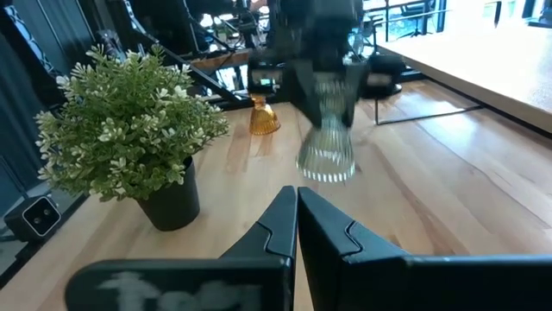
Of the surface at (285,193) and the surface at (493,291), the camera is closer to the surface at (493,291).
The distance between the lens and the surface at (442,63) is 315mm.
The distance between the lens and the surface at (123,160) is 259mm.
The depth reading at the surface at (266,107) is 595mm.
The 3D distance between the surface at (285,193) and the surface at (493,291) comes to 68mm.
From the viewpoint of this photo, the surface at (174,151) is 284mm away.
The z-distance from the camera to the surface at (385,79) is 326mm.
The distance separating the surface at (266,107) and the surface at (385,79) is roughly 305mm.
